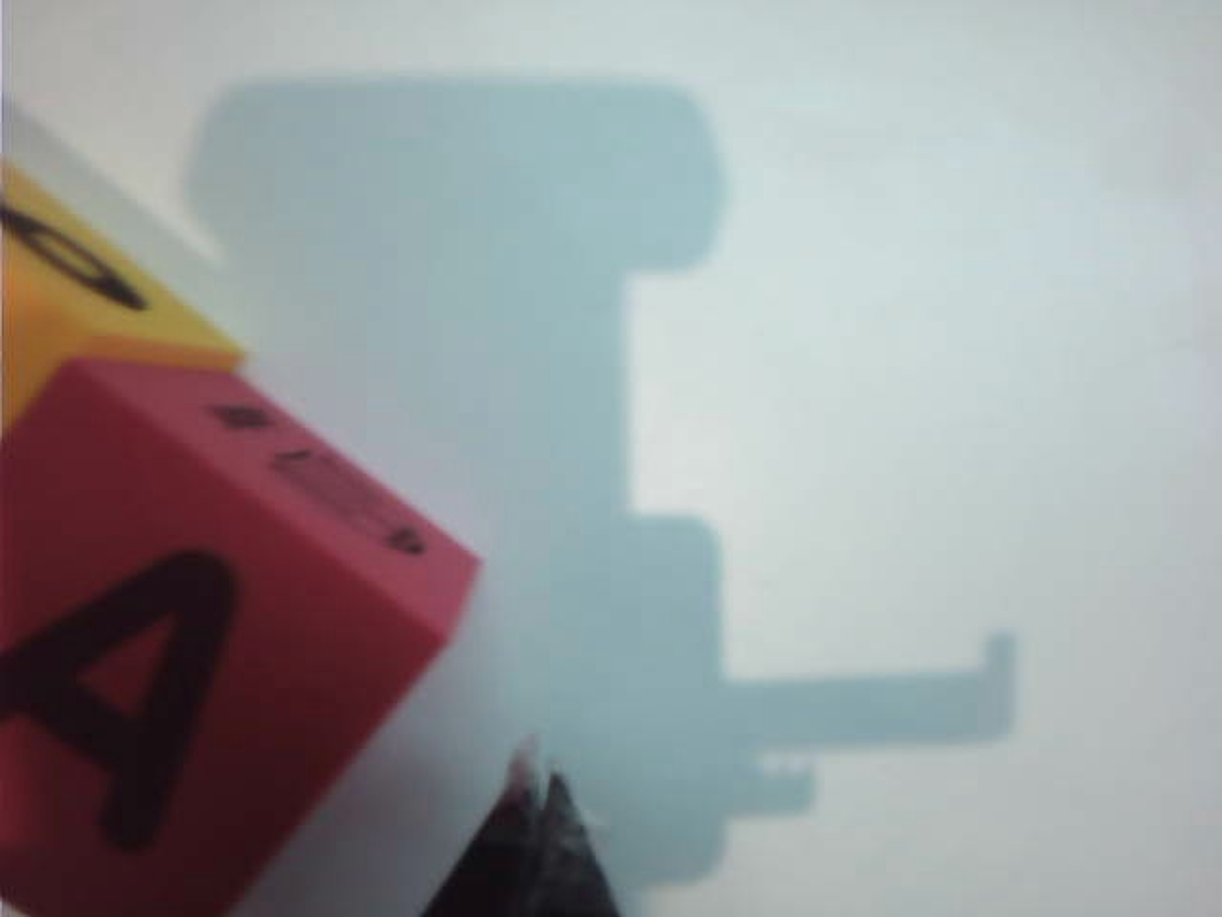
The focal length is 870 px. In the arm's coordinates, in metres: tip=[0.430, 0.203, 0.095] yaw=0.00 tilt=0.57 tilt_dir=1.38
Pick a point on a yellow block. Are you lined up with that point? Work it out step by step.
Yellow block: at (79, 297)
Spot straight below the gripper: (537, 673)
Offset right in the image ~ -0.053 m
Offset up in the image ~ 0.055 m
Image right, in the arm's axes = (cos(yaw), sin(yaw)) = (cos(0.00), sin(0.00)) = (1.000, 0.000)
Image up, in the arm's axes = (-sin(yaw), cos(yaw)) = (0.000, 1.000)
Move = offset right * image right + offset up * image up = -0.053 * (1.000, 0.000) + 0.055 * (0.000, 1.000) = (-0.053, 0.055) m
Goal = tip + move = (0.430, 0.203) + (-0.053, 0.055) = (0.377, 0.258) m
Length of the move = sqrt((-0.053)**2 + 0.055**2) = 0.076 m
Lined up (within 0.02 m)? 0.076 >= 0.02, so no
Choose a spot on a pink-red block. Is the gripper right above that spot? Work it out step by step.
Pink-red block: at (222, 600)
Spot straight below the gripper: (537, 673)
Offset right in the image ~ -0.034 m
Offset up in the image ~ 0.021 m
Image right, in the arm's axes = (cos(yaw), sin(yaw)) = (cos(0.00), sin(0.00)) = (1.000, 0.000)
Image up, in the arm's axes = (-sin(yaw), cos(yaw)) = (0.000, 1.000)
Move = offset right * image right + offset up * image up = -0.034 * (1.000, 0.000) + 0.021 * (0.000, 1.000) = (-0.034, 0.021) m
Goal = tip + move = (0.430, 0.203) + (-0.034, 0.021) = (0.396, 0.224) m
Length of the move = sqrt((-0.034)**2 + 0.021**2) = 0.040 m
Lined up (within 0.02 m)? 0.040 >= 0.02, so no
